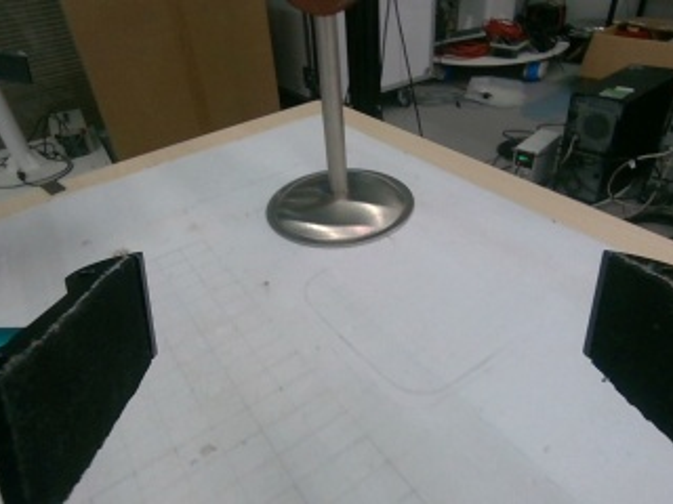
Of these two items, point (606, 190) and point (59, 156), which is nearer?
point (606, 190)

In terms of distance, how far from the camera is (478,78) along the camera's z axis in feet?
8.76

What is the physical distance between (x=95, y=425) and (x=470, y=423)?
0.23 metres

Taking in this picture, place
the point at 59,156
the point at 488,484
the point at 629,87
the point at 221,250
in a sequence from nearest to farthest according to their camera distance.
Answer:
the point at 488,484 < the point at 221,250 < the point at 629,87 < the point at 59,156

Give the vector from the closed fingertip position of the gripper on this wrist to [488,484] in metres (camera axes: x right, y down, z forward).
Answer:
(0.073, 0.112, 0.122)

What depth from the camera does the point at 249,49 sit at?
72.84 inches

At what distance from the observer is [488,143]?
2077 mm

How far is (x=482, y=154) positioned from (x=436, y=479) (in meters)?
1.93

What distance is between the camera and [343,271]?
381 millimetres

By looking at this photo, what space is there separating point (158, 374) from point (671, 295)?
301 millimetres

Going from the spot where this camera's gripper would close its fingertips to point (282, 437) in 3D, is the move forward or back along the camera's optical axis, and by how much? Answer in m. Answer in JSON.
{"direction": "forward", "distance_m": 0.150}

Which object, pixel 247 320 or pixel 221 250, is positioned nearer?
pixel 247 320

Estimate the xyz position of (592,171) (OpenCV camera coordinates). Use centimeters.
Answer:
(85.1, -27.0, 154.8)

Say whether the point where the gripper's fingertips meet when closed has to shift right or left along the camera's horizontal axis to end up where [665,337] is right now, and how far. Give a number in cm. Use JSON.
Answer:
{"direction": "right", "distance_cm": 4.6}

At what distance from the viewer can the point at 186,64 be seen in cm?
175.8

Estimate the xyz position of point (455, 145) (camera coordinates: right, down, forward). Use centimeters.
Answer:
(53.2, -47.8, 207.4)

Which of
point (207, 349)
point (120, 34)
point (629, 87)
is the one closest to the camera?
point (207, 349)

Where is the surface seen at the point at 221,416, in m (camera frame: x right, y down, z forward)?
(-0.070, 0.101, 0.277)

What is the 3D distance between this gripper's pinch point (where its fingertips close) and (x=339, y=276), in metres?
0.26

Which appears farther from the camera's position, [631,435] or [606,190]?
[606,190]

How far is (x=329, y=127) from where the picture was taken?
0.41 metres

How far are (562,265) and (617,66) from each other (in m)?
2.39

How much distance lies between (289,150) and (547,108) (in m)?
2.19

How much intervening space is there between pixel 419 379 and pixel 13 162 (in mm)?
2338

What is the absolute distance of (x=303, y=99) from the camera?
2343 millimetres

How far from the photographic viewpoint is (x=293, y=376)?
0.30m

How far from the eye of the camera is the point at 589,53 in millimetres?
2322
